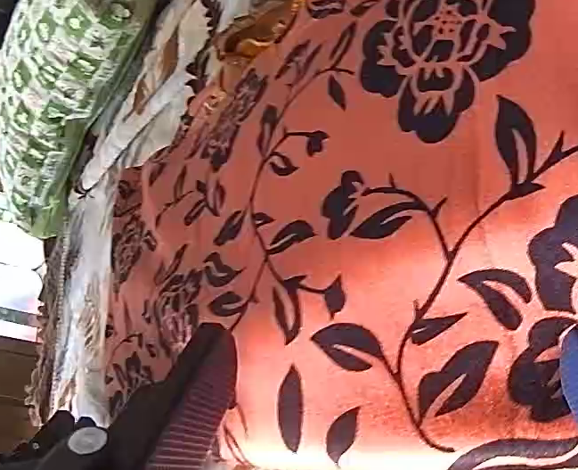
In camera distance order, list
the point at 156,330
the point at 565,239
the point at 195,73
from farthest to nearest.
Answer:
the point at 195,73, the point at 156,330, the point at 565,239

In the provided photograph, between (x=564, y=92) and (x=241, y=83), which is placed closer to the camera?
(x=564, y=92)

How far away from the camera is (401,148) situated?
197mm

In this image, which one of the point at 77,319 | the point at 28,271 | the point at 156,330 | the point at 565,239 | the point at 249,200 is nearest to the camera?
the point at 565,239

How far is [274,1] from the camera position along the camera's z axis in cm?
36.4

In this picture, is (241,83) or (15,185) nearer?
(241,83)

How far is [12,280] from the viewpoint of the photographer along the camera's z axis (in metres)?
1.27

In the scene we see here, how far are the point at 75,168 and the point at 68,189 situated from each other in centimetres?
5.1

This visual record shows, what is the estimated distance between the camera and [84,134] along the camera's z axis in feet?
2.57

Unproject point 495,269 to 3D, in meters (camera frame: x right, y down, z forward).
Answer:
(0.059, 0.011, 0.150)

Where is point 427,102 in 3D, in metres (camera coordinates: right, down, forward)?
(0.050, -0.048, 0.190)

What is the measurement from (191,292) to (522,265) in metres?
0.20

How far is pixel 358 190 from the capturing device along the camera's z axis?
0.690ft

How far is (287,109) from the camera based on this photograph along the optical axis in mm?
262

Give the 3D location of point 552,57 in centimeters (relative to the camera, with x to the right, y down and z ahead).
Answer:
(7.7, -5.3, 14.3)

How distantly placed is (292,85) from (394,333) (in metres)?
0.14

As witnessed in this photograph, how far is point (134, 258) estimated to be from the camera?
1.339ft

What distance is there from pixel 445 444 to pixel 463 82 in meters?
0.12

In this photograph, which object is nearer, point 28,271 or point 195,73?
point 195,73

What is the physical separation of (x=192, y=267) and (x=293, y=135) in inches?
4.20

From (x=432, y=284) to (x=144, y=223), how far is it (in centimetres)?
28.5

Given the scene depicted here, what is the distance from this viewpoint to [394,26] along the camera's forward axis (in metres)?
0.21

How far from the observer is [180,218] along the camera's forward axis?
350 mm
